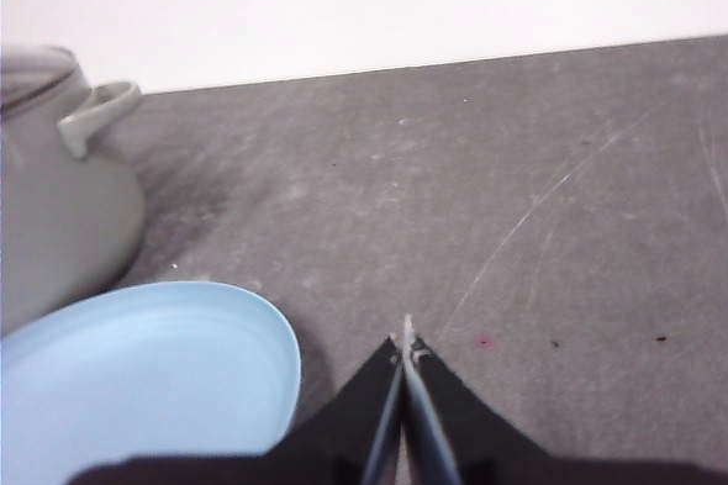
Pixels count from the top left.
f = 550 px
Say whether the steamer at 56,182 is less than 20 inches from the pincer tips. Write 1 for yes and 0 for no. 1
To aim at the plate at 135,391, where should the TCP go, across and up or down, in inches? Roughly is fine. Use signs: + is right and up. [-6, -4]
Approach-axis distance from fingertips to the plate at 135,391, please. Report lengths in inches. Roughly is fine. 5
